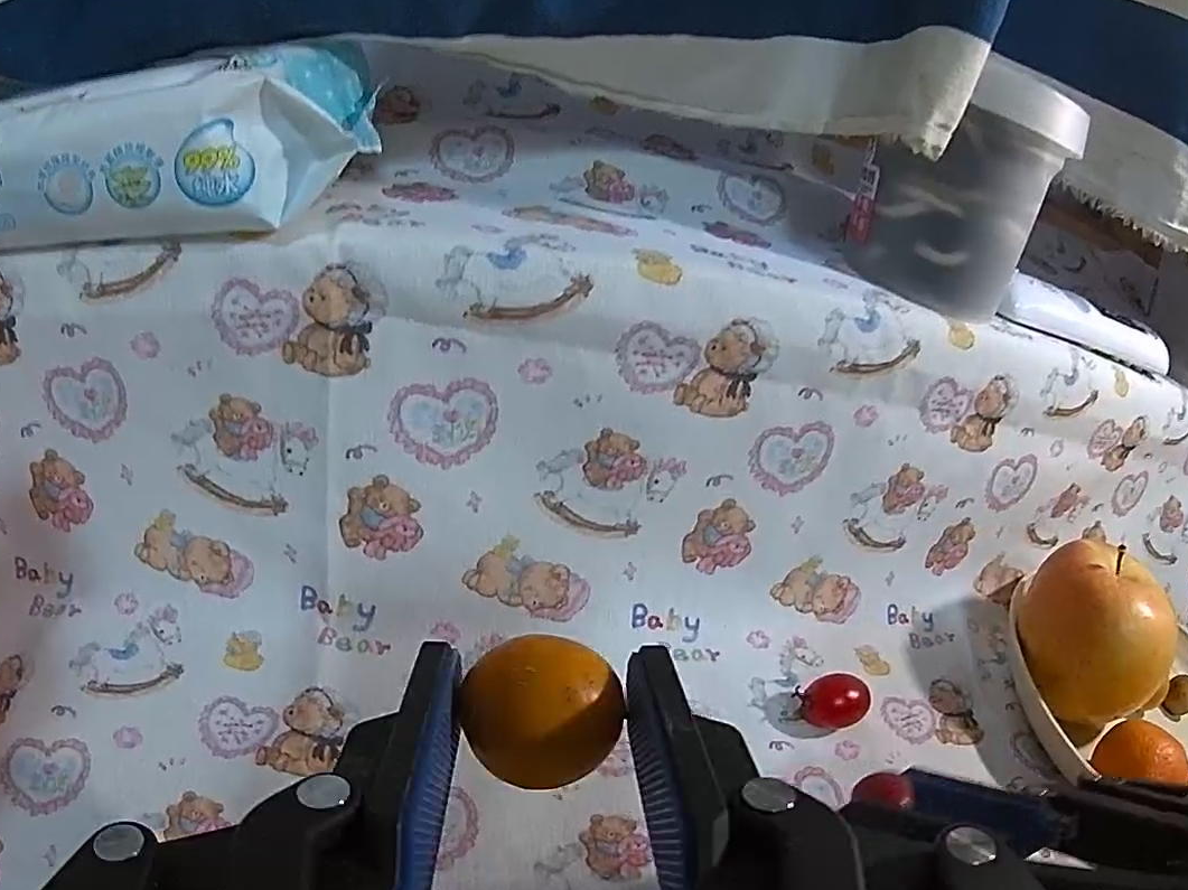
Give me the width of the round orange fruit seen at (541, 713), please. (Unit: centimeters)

2.8 centimeters

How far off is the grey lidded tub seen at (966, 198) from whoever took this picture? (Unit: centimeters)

21.3 centimeters

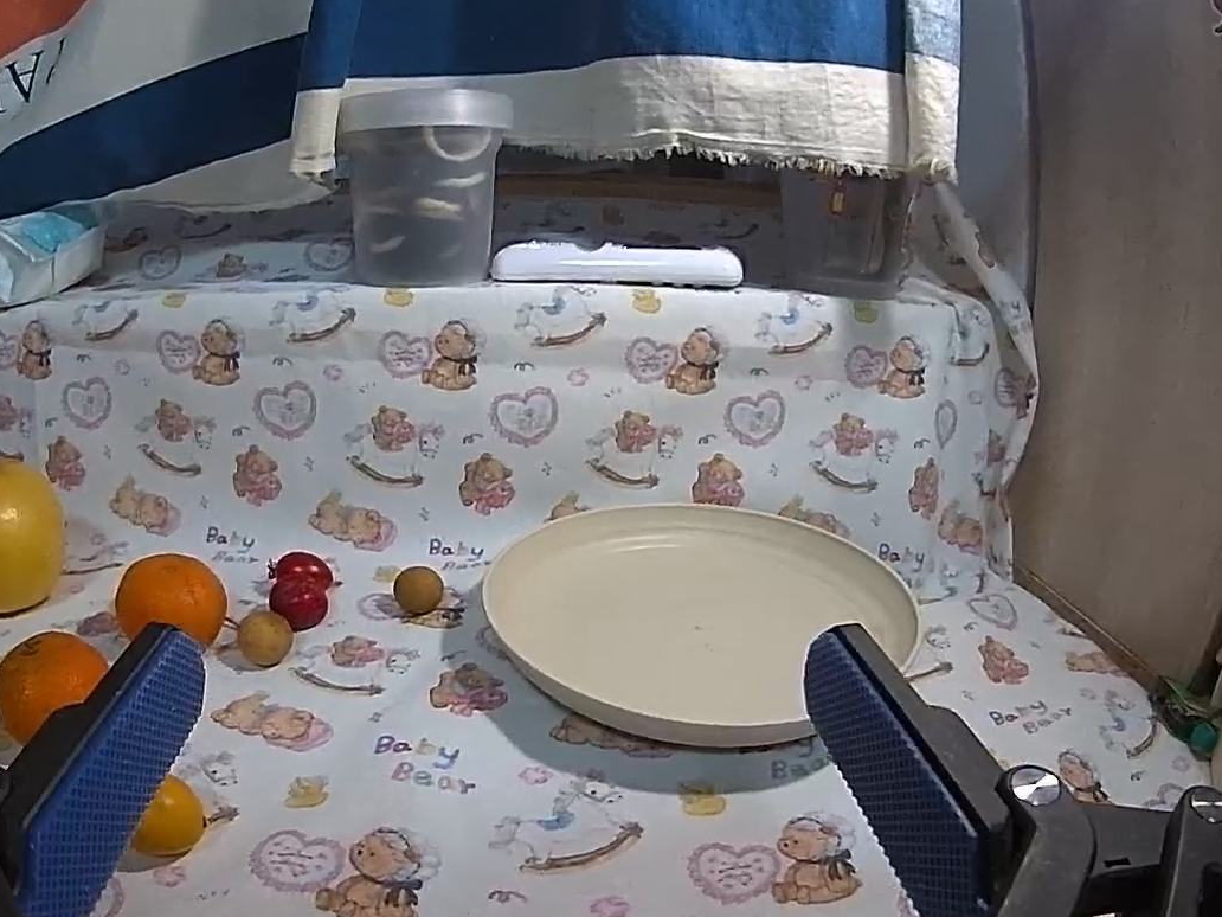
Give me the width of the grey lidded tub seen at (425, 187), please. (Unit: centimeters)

8.1 centimeters

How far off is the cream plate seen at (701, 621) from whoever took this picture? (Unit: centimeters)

31.6 centimeters

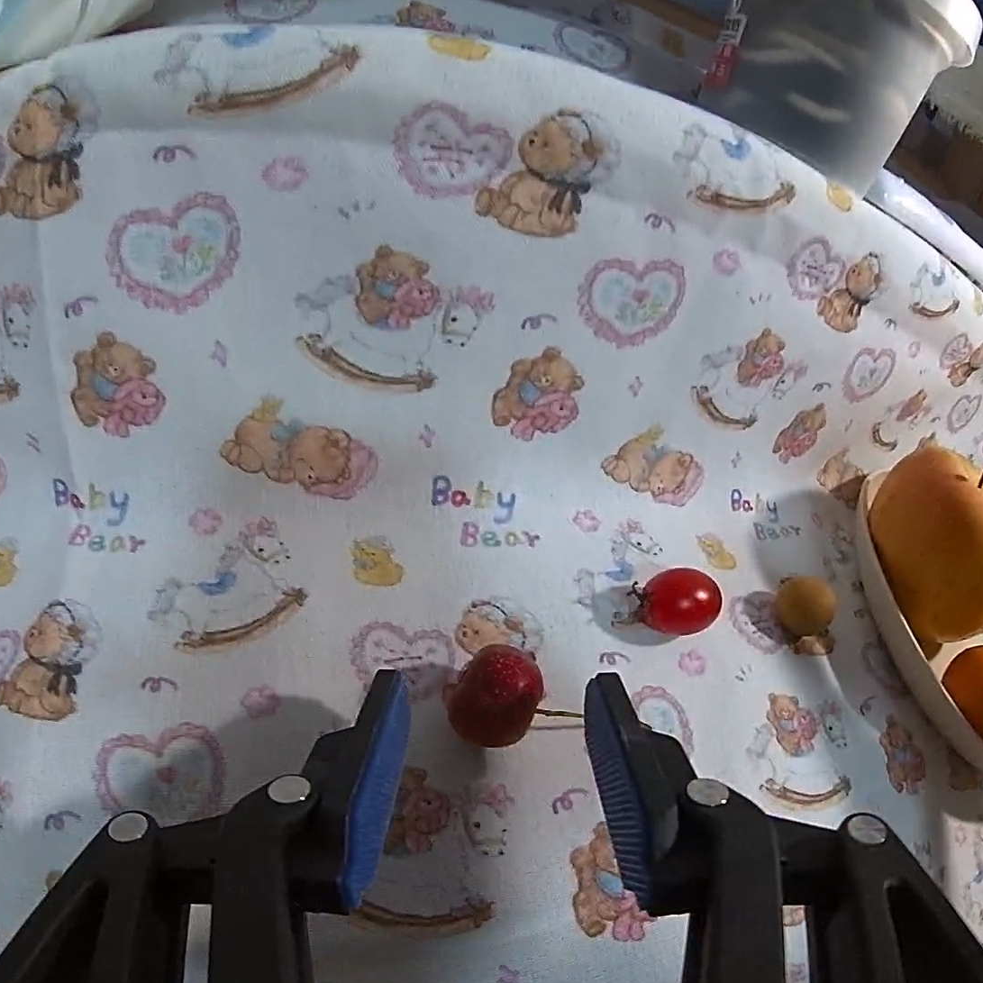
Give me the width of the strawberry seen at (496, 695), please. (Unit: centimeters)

2.6 centimeters

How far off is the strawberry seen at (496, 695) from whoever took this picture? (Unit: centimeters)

12.5 centimeters

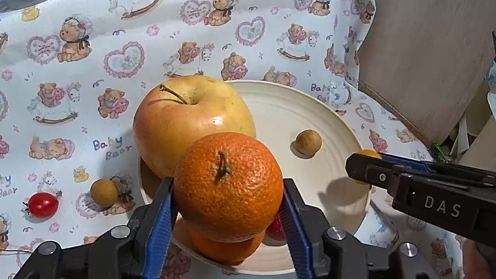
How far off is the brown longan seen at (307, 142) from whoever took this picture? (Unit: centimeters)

22.0 centimeters

